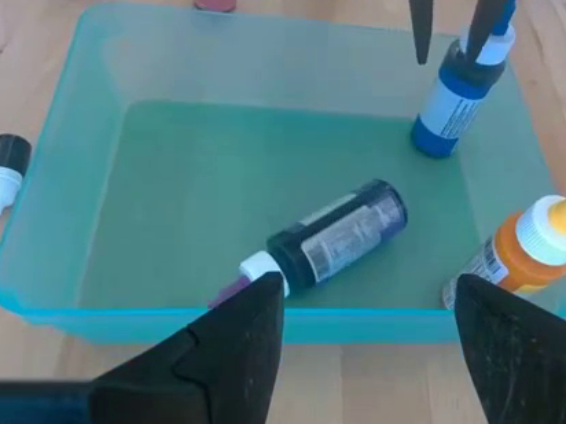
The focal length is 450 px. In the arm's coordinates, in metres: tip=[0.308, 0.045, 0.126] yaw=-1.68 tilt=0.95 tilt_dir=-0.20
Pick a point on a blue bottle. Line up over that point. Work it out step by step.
Blue bottle: at (452, 102)
Going straight down, the gripper lands at: (311, 413)
Offset right in the image ≈ 0.077 m
Offset up in the image ≈ 0.172 m
Image right, in the arm's axes = (cos(yaw), sin(yaw)) = (cos(-1.68), sin(-1.68)) = (-0.109, -0.994)
Image up, in the arm's axes = (-sin(yaw), cos(yaw)) = (0.994, -0.109)
Move = offset right * image right + offset up * image up = 0.077 * (-0.109, -0.994) + 0.172 * (0.994, -0.109) = (0.163, -0.095) m
New position = tip + move = (0.308, 0.045) + (0.163, -0.095) = (0.471, -0.050) m
Length of the move = sqrt(0.163^2 + (-0.095)^2) = 0.189 m
Already lined up (within 0.02 m)? 0.189 >= 0.02, so no
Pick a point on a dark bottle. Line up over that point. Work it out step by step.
Dark bottle: at (324, 239)
Going straight down, the gripper lands at: (311, 413)
Offset right in the image ≈ 0.001 m
Offset up in the image ≈ 0.083 m
Image right, in the arm's axes = (cos(yaw), sin(yaw)) = (cos(-1.68), sin(-1.68)) = (-0.109, -0.994)
Image up, in the arm's axes = (-sin(yaw), cos(yaw)) = (0.994, -0.109)
Move = offset right * image right + offset up * image up = 0.001 * (-0.109, -0.994) + 0.083 * (0.994, -0.109) = (0.082, -0.010) m
New position = tip + move = (0.308, 0.045) + (0.082, -0.010) = (0.390, 0.035) m
Length of the move = sqrt(0.082^2 + (-0.010)^2) = 0.083 m
Already lined up (within 0.02 m)? 0.083 >= 0.02, so no
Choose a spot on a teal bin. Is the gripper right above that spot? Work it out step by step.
Teal bin: at (39, 201)
Going straight down, the gripper lands at: (311, 413)
Offset right in the image ≈ -0.131 m
Offset up in the image ≈ 0.072 m
Image right, in the arm's axes = (cos(yaw), sin(yaw)) = (cos(-1.68), sin(-1.68)) = (-0.109, -0.994)
Image up, in the arm's axes = (-sin(yaw), cos(yaw)) = (0.994, -0.109)
Move = offset right * image right + offset up * image up = -0.131 * (-0.109, -0.994) + 0.072 * (0.994, -0.109) = (0.086, 0.122) m
New position = tip + move = (0.308, 0.045) + (0.086, 0.122) = (0.394, 0.167) m
Length of the move = sqrt(0.086^2 + 0.122^2) = 0.149 m
Lined up (within 0.02 m)? 0.149 >= 0.02, so no
